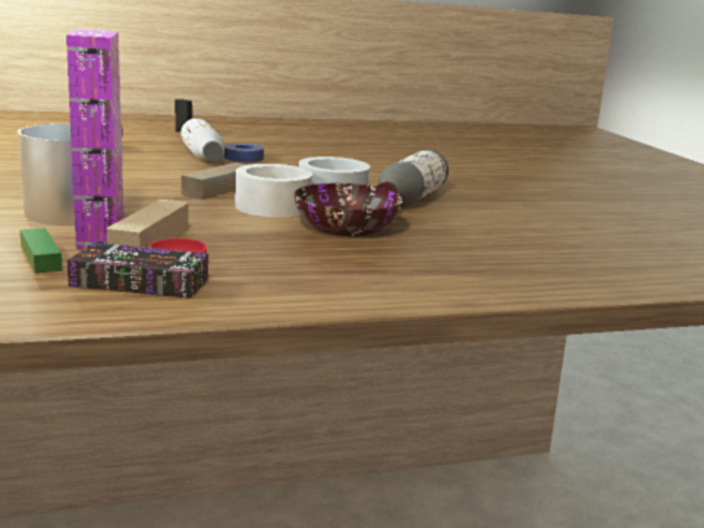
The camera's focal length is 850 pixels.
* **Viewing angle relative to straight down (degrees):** 71
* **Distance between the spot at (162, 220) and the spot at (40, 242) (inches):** 5
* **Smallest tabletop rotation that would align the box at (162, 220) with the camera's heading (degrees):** 11
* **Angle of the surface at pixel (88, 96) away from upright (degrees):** 0
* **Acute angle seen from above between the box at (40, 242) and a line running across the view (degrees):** 63
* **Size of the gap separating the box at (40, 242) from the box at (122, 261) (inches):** 1
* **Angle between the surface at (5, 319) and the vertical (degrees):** 90
